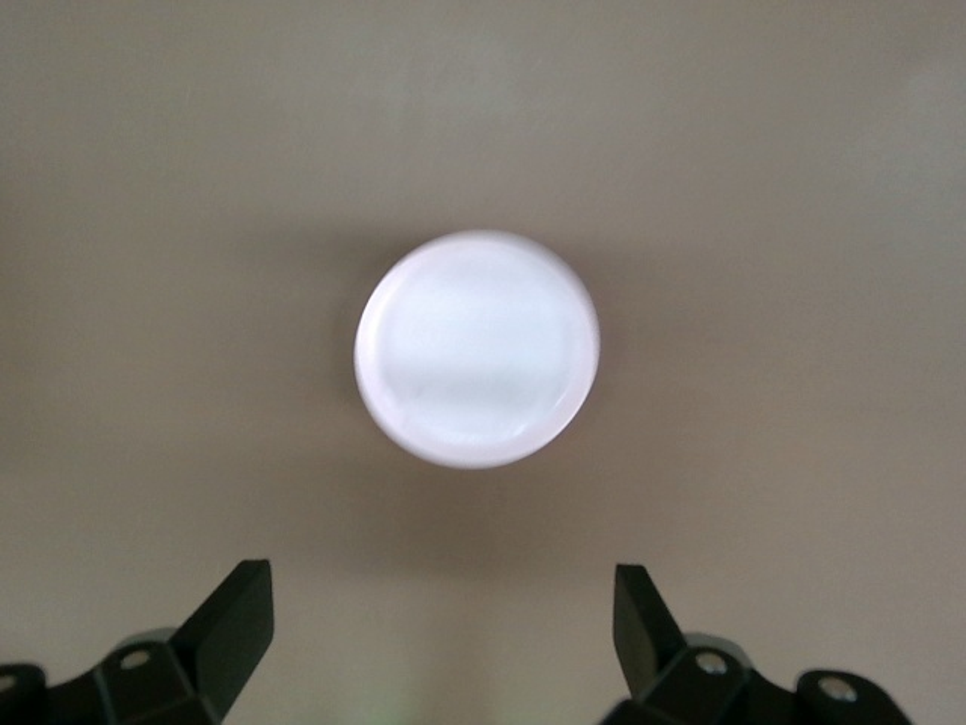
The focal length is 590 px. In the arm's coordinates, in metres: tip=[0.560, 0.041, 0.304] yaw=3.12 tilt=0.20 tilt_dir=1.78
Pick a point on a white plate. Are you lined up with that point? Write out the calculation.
White plate: at (477, 340)
Where the gripper would land: (450, 320)
Offset right in the image ≈ 0.021 m
Offset up in the image ≈ -0.017 m
Image right, in the arm's axes = (cos(yaw), sin(yaw)) = (cos(3.12), sin(3.12)) = (-1.000, 0.022)
Image up, in the arm's axes = (-sin(yaw), cos(yaw)) = (-0.022, -1.000)
Move = offset right × image right + offset up × image up = 0.021 × (-1.000, 0.022) + (-0.017) × (-0.022, -1.000) = (-0.021, 0.017) m
Goal = tip + move = (0.560, 0.041) + (-0.021, 0.017) = (0.539, 0.058) m
Distance to move = √((-0.021)² + 0.017²) = 0.027 m
Lined up (within 0.02 m)? 0.027 ≥ 0.02, so no
